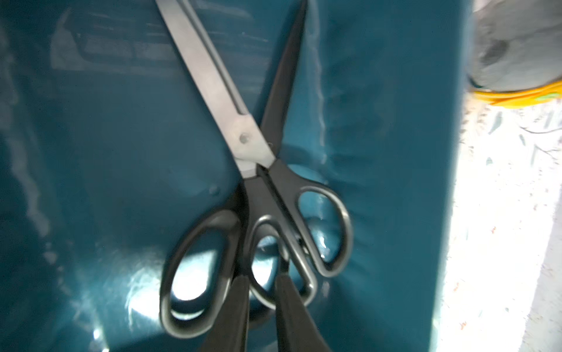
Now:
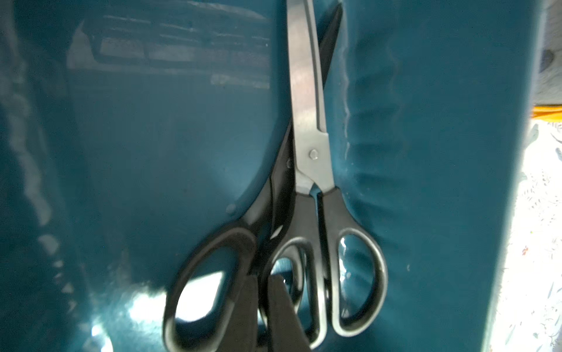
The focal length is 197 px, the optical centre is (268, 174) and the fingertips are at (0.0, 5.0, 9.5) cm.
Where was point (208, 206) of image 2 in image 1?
[192, 192]
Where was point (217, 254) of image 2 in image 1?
[206, 235]
